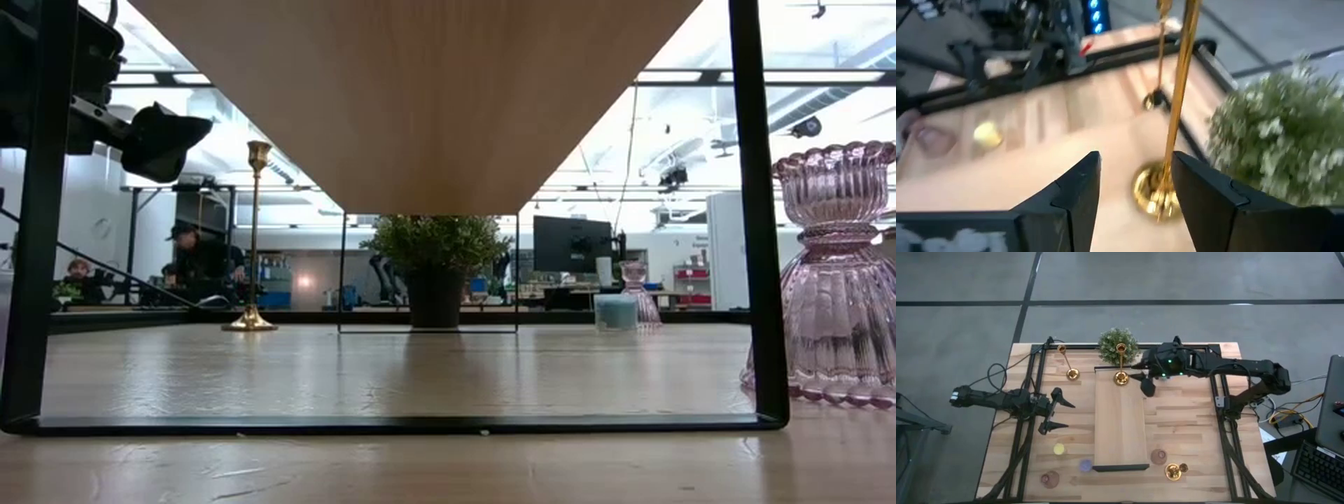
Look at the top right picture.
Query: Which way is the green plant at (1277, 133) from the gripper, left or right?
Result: Right
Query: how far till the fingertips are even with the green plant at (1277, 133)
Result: 10.6 centimeters
